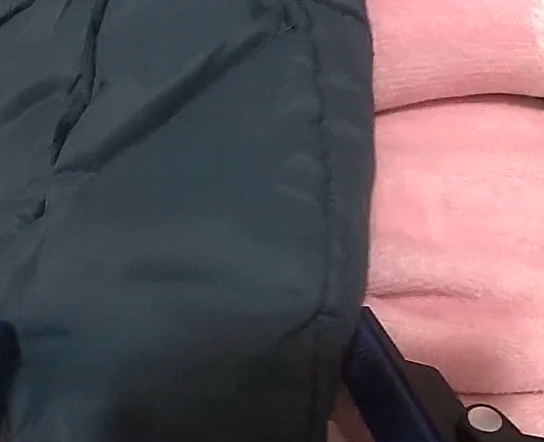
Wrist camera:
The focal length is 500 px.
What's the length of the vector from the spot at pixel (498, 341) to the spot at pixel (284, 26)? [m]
0.107 meters
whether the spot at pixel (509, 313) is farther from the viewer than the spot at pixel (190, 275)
yes
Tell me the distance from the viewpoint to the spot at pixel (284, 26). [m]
0.130 meters
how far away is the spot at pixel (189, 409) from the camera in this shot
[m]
0.094 meters
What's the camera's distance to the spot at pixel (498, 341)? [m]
0.131 meters
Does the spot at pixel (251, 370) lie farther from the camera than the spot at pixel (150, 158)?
no
